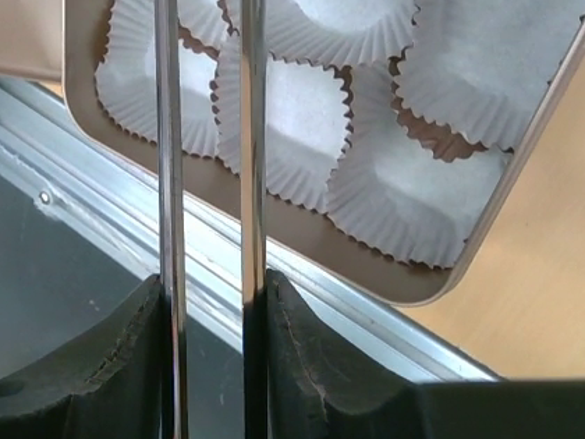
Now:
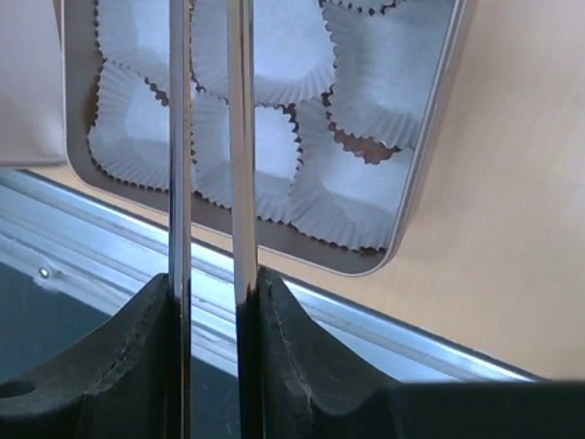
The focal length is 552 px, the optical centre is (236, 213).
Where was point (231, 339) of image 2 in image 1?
[238, 315]
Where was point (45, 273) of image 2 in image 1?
[45, 198]
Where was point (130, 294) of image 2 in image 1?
[133, 239]
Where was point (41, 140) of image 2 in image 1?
[49, 49]
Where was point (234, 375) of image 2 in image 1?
[235, 347]
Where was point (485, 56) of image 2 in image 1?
out of view
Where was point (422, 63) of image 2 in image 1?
[541, 35]
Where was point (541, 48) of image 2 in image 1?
out of view
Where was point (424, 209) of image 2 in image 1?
[493, 218]
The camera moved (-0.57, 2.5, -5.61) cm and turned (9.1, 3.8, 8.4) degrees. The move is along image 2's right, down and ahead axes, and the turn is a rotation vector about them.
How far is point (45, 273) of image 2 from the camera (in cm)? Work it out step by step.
Same point in image 1: (45, 198)
Lens distortion: small
Corrected for the turn = (45, 198) rotated by (-9.1, -3.8, -8.4) degrees = (7, 319)
Parallax in y = 319 - 273 = 46 px
Pixels from centre = 319 - 213 = 106 px
Depth = (focal length · move down - pixels from centre · move ahead) / parallax = (552 · 2.5 - 106 · (-5.61)) / 46 = (1380 - (-594.66)) / 46 = 1974.66 / 46 = 42.9 cm
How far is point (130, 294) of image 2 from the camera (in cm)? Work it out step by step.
Same point in image 1: (133, 239)
Lens distortion: small
Corrected for the turn = (133, 239) rotated by (-9.1, -3.8, -8.4) degrees = (104, 347)
Parallax in y = 347 - 294 = 53 px
Pixels from centre = 347 - 213 = 134 px
Depth = (focal length · move down - pixels from centre · move ahead) / parallax = (552 · 2.5 - 134 · (-5.61)) / 53 = (1380 - (-751.74)) / 53 = 2131.74 / 53 = 40.2 cm
